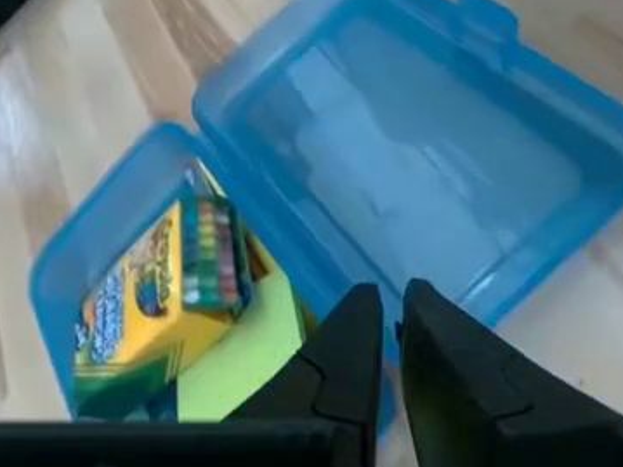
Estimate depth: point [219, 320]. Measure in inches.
Its depth is about 9.9 in.
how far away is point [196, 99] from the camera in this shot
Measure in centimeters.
It's 32.5 cm away.
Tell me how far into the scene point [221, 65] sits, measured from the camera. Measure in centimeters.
Somewhere near 37.4 cm.
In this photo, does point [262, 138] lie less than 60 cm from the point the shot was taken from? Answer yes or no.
Yes
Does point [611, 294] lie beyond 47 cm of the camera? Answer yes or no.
No
